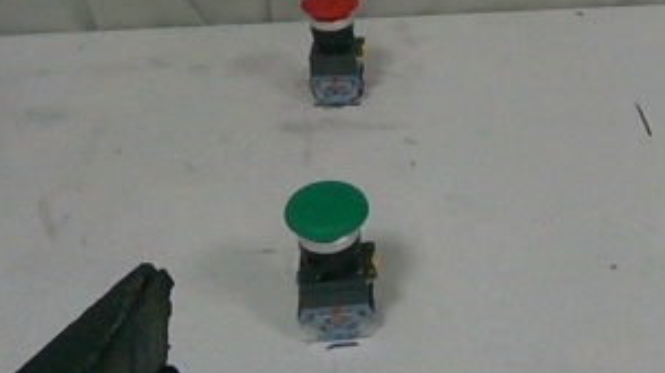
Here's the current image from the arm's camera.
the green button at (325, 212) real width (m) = 0.04
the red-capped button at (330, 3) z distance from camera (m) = 0.58
